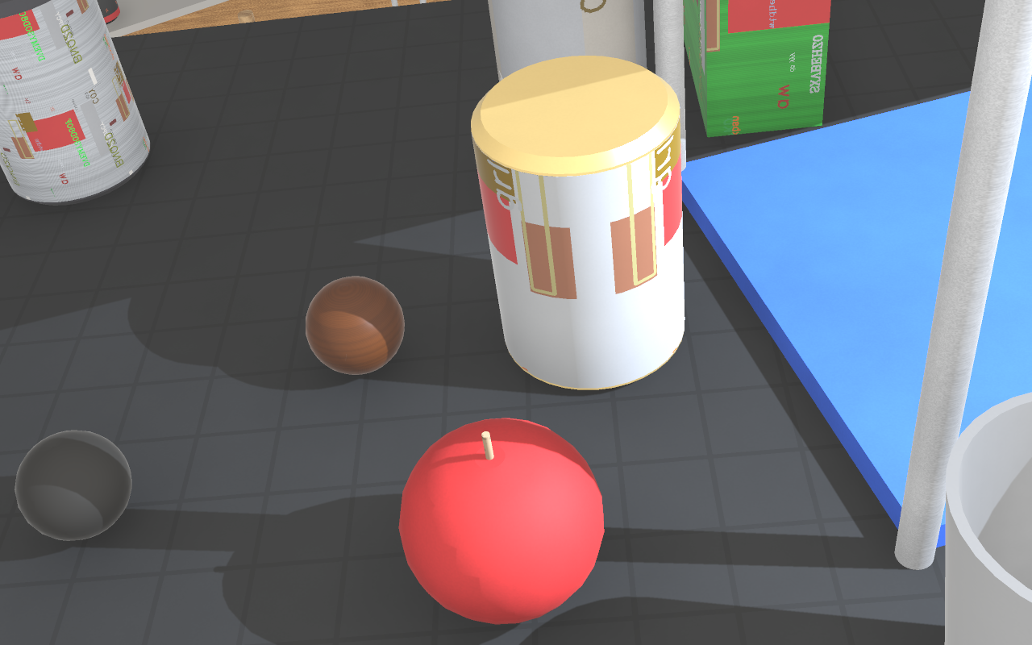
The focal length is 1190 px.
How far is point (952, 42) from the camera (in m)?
0.626
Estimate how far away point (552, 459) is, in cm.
36.6
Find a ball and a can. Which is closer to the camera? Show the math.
Ball: at (355, 325), depth ≈ 46.0 cm
Can: at (584, 218), depth ≈ 40.4 cm
Compare the depths: 40.4 < 46.0
Closer to the camera: can
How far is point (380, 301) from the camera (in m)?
0.467
